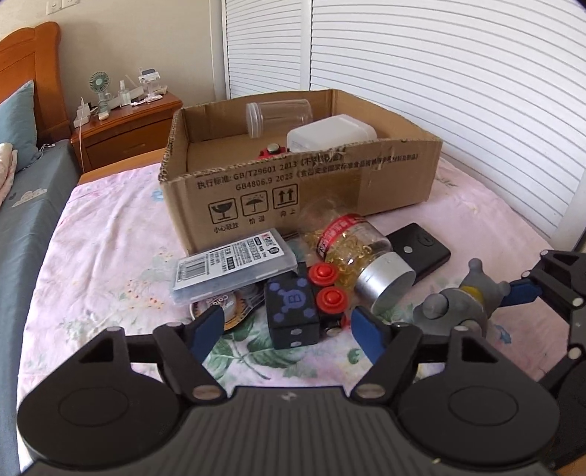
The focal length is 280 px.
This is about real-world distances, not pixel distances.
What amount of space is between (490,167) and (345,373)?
18.82 inches

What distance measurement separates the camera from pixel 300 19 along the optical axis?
65.7 cm

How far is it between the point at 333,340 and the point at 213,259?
0.100m

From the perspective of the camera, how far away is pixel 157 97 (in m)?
0.984

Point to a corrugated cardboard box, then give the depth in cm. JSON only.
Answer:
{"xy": [292, 188], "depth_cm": 20.8}

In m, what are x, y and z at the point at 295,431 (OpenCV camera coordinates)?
(0.001, 0.039, 0.046)

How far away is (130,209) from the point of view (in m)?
0.277

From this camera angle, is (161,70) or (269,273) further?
(161,70)

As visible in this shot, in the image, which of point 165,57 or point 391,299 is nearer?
point 391,299

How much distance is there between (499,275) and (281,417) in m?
0.249

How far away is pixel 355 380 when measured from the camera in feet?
0.482

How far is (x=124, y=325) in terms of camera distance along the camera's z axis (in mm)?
170

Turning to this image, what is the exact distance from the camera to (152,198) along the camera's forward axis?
0.292 metres

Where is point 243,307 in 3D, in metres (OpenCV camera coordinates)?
(-0.033, 0.047, 0.182)

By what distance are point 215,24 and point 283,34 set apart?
0.636 metres

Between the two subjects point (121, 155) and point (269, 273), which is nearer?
point (269, 273)

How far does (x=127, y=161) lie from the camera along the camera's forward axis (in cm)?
37.9

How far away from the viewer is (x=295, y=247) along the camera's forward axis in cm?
23.2

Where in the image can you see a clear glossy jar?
(351, 251)
